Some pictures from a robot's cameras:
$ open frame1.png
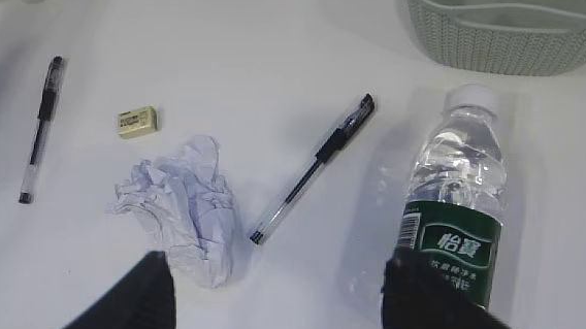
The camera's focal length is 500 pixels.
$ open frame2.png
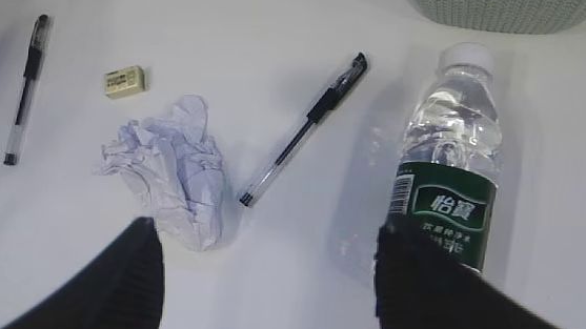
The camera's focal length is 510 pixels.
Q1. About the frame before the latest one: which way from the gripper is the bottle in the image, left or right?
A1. right

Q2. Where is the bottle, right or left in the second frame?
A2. right

